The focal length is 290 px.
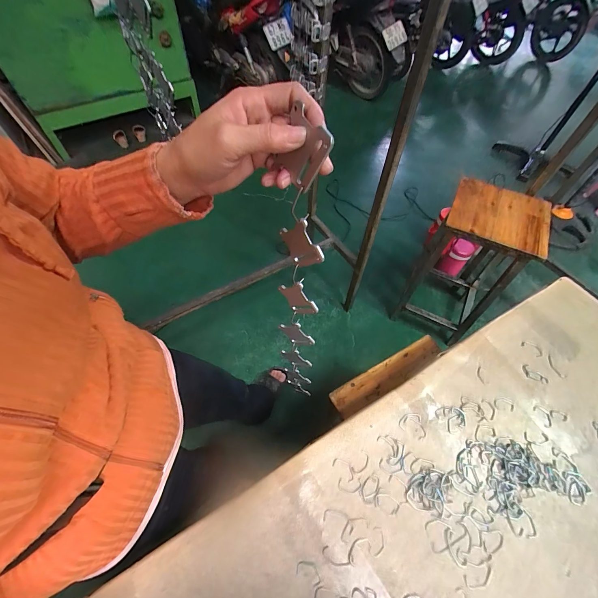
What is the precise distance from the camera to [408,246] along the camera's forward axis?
72.20 inches

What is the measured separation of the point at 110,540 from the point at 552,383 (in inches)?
26.13

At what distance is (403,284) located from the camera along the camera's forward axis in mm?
1614

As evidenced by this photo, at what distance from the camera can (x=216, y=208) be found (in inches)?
70.71

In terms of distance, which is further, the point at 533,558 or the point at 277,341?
the point at 277,341

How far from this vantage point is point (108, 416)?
262mm

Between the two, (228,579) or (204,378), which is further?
(204,378)

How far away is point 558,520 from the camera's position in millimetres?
390

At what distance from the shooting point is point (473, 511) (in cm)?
39.4

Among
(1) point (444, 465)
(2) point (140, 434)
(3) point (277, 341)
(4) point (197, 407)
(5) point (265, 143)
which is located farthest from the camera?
(3) point (277, 341)

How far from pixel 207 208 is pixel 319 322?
1226 millimetres

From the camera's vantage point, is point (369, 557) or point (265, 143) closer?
point (265, 143)

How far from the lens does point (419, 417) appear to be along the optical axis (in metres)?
0.457

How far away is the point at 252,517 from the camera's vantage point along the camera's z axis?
1.246ft

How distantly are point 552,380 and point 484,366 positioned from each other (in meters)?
0.113

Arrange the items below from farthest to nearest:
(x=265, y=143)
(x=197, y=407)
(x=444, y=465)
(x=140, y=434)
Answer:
1. (x=197, y=407)
2. (x=444, y=465)
3. (x=140, y=434)
4. (x=265, y=143)

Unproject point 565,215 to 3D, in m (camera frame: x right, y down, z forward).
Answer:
(1.930, -0.604, 2.135)

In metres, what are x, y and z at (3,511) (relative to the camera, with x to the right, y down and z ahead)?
(-0.167, 0.120, 0.167)

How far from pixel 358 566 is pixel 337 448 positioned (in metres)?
0.131

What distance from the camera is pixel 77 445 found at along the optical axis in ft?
0.782

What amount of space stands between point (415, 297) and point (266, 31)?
2.090 metres

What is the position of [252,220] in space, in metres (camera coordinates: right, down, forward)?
(-0.289, -0.493, 1.852)

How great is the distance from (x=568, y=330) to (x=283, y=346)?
104.5cm
